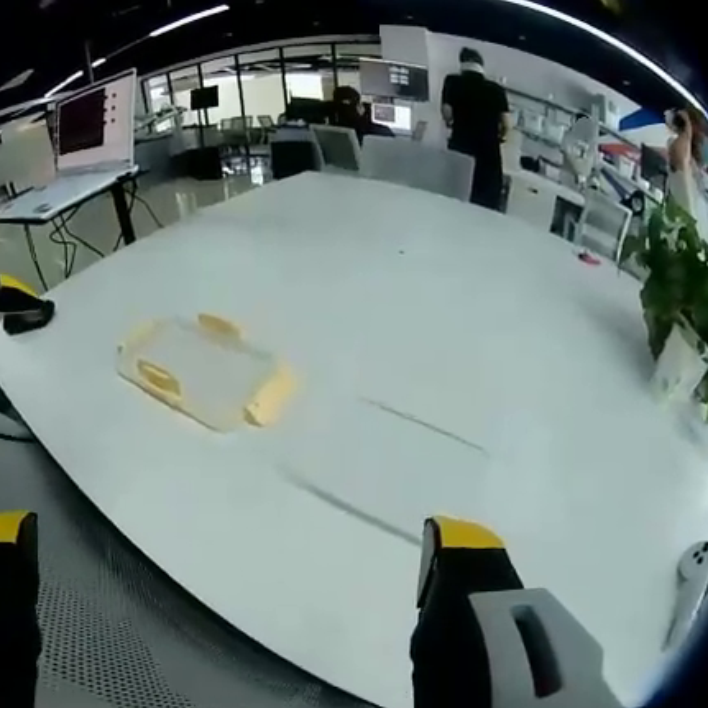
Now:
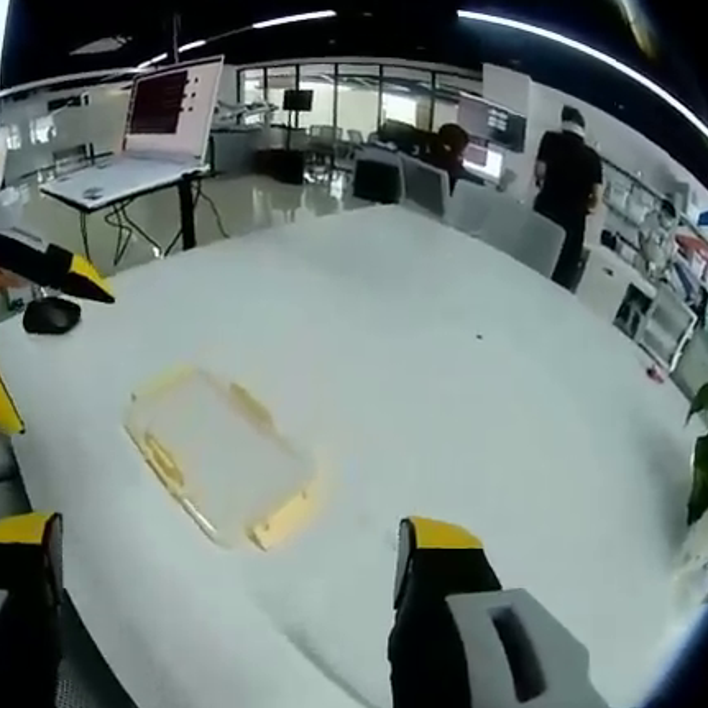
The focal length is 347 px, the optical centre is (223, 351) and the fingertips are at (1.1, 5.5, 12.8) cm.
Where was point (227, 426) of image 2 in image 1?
[204, 348]
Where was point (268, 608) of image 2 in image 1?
[275, 468]
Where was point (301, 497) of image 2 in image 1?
[279, 380]
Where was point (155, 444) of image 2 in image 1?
[149, 367]
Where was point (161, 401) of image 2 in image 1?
[146, 344]
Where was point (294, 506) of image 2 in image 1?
[277, 387]
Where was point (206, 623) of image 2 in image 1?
[227, 496]
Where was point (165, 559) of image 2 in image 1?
[177, 456]
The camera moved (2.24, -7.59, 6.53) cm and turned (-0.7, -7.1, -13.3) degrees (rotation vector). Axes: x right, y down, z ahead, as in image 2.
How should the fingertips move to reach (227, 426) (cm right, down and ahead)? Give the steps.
In image 1: (204, 348)
Lens distortion: small
With the camera's turn undone = (204, 348) rotated by (0.7, 7.1, 13.3) degrees = (248, 344)
Shift in y = 344 - 426 = -82 px
Pixels from centre = 344 - 351 = -7 px
Depth = (focal length * move down - pixels from centre * move ahead) / shift = (347 * (-7.59) - (-7) * 6.53) / (-82) = (-2633.73 - (-45.71)) / (-82) = -2588.02 / (-82) = 31.6 cm
Right of the camera = (x - centre x) * depth / focal length = (227 - 223) * 31.6 / 347 = 0.4 cm
Down from the camera = (y - centre y) * depth / focal length = (426 - 351) * 31.6 / 347 = 6.8 cm
Offset = (right, down, depth) - fingertips = (0.4, 6.8, 31.6) - (1.1, 5.5, 12.8) = (-0.7, 1.3, 18.8) cm
Between the fingers? no
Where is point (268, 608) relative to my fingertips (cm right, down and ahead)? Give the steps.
In image 1: (275, 468)
Lens distortion: too large to triangulate
Estimated depth: about 19.1 cm
Right of the camera: about 3.1 cm
Down from the camera: about 17.9 cm
Offset = (right, down, depth) - fingertips = (3.1, 17.9, 19.1) - (1.1, 5.5, 12.8) = (2.0, 12.4, 6.3) cm
Between the fingers? no
